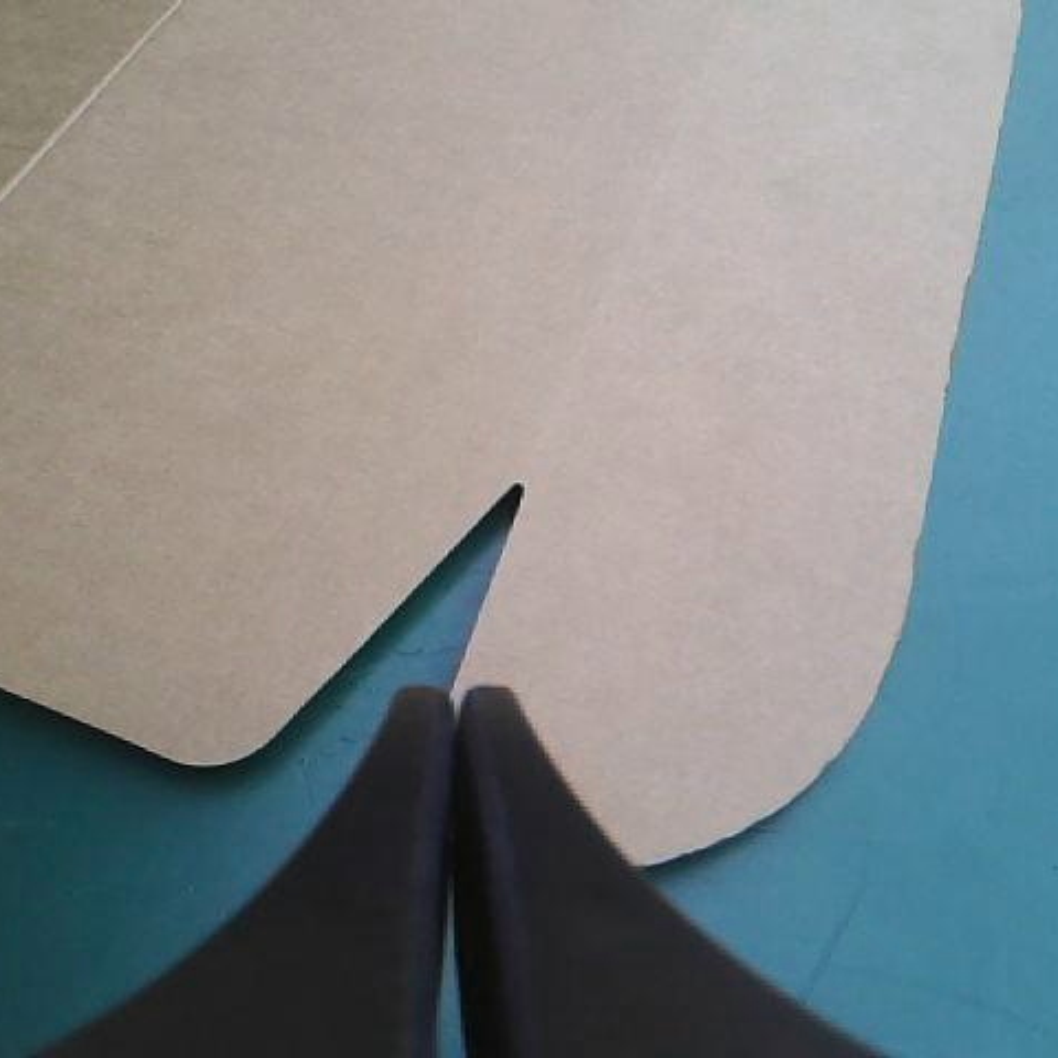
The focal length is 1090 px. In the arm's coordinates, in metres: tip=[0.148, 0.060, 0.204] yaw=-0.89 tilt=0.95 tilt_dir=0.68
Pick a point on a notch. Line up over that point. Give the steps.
Notch: at (510, 503)
Going straight down, the gripper lands at: (433, 968)
Error right in the picture ≈ 0.018 m
Error up in the picture ≈ 0.111 m
Picture right, in the arm's axes = (cos(yaw), sin(yaw)) = (cos(-0.89), sin(-0.89)) = (0.629, -0.777)
Picture up, in the arm's axes = (-sin(yaw), cos(yaw)) = (0.777, 0.629)
Move = error right · picture right + error up · picture up = 0.018 · (0.629, -0.777) + 0.111 · (0.777, 0.629) = (0.098, 0.056) m
Goal = tip + move = (0.148, 0.060) + (0.098, 0.056) = (0.246, 0.116) m
Length of the move = √(0.098² + 0.056²) = 0.113 m
Lined up before moving (within 0.02 m)? 0.113 ≥ 0.02, so no
